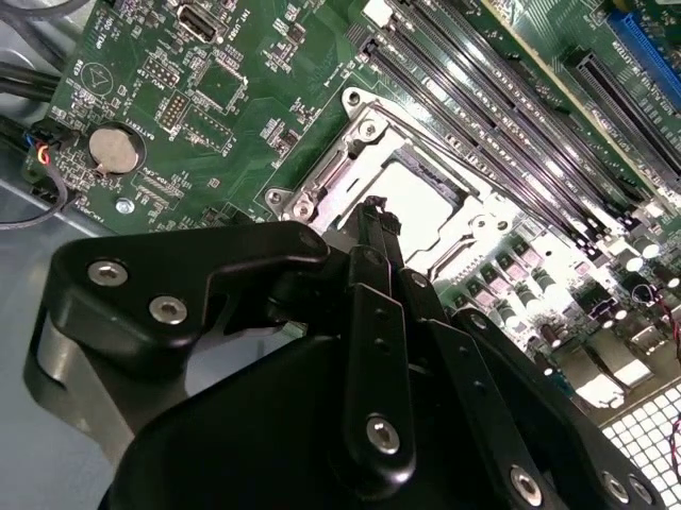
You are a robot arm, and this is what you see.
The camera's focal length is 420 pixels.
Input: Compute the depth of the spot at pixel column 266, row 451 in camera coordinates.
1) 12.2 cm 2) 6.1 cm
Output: 2) 6.1 cm
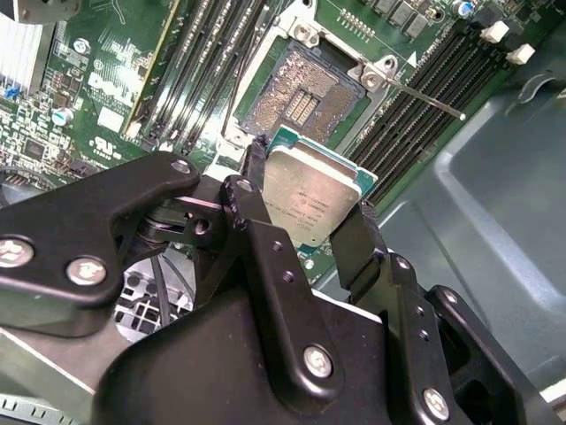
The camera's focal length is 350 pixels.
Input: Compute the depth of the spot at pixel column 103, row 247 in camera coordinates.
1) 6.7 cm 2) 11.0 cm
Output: 1) 6.7 cm
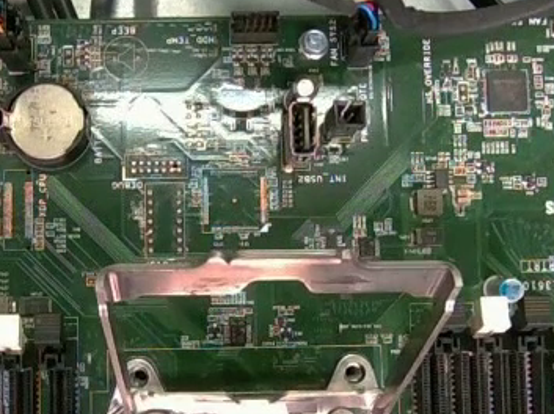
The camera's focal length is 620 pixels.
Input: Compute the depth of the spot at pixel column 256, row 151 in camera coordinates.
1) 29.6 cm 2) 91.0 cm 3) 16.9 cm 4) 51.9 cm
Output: 3) 16.9 cm
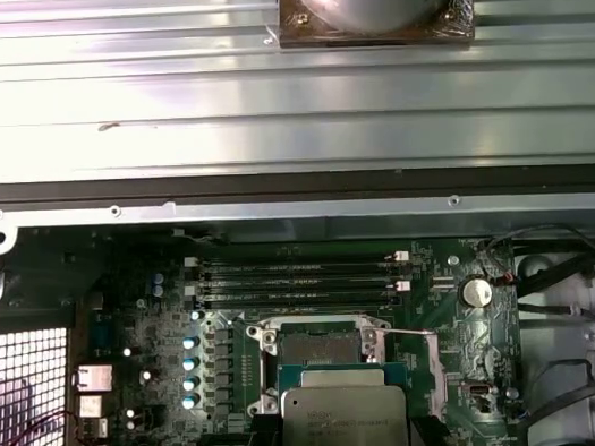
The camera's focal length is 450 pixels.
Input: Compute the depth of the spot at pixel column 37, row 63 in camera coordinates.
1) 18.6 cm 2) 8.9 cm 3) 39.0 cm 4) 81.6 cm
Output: 3) 39.0 cm
